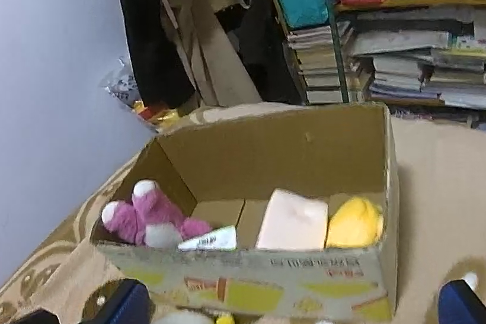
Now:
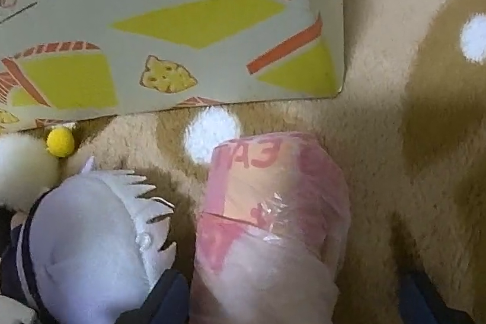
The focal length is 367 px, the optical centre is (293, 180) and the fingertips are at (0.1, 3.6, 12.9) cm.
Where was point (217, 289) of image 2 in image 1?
out of view
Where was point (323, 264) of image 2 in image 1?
out of view
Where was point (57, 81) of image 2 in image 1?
[243, 295]
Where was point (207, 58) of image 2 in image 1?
[333, 301]
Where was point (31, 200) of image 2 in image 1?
out of view
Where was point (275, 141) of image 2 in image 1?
out of view
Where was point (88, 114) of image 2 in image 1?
[243, 311]
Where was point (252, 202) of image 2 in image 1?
out of view
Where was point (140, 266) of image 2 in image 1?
out of view
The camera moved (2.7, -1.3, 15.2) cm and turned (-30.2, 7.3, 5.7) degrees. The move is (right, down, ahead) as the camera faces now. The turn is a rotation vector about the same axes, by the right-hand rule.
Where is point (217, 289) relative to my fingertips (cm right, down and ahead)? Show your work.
In image 1: out of view, so can't triangulate
Estimated depth ≈ 11.6 cm
Right of the camera ≈ -2.5 cm
Down from the camera ≈ 3.6 cm
Offset = (right, down, depth) - fingertips = (-2.5, 3.6, 11.6) - (0.1, 3.6, 12.9) = (-2.6, 0.0, -1.3) cm
Would the fingertips close on that exact spot? maybe
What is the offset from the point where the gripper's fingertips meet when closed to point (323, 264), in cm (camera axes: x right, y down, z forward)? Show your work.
In image 1: out of view, so can't triangulate
Estimated depth ≈ 11.3 cm
Right of the camera = (x - centre x) · depth / focal length = (323 - 293) · 11.3 / 367 = 0.9 cm
Down from the camera = (y - centre y) · depth / focal length = (264 - 180) · 11.3 / 367 = 2.6 cm
Offset = (right, down, depth) - fingertips = (0.9, 2.6, 11.3) - (0.1, 3.6, 12.9) = (0.8, -1.0, -1.6) cm
Would the fingertips close on that exact spot? maybe
